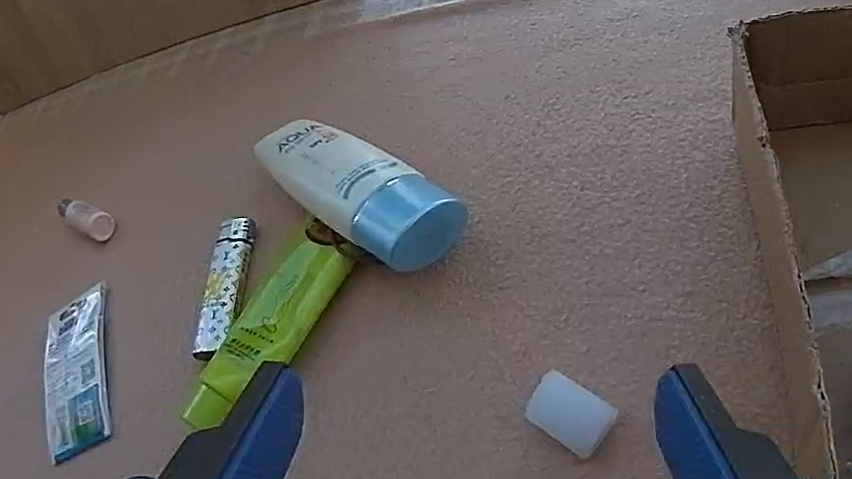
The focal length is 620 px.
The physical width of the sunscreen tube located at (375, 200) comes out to 4.2 cm.
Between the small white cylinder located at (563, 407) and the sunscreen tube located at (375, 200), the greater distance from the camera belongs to the sunscreen tube.
